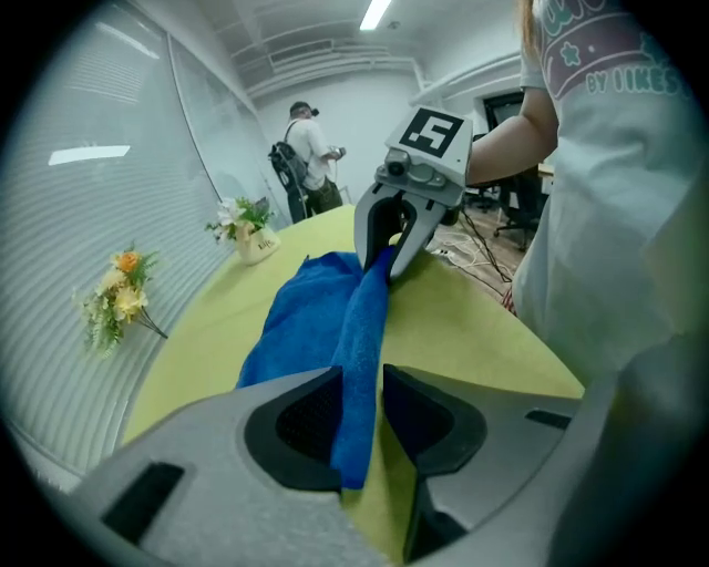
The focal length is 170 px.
How far is the small vase near (252,232) away from the towel near (357,332)?

roughly 42.3 cm

I'd like to know the distance between the spot at (507,256) and the spot at (368,209).

Just about 176.1 cm.

Distance from camera to the towel near (357,332): does it exceed 5 cm? (yes/no)

yes

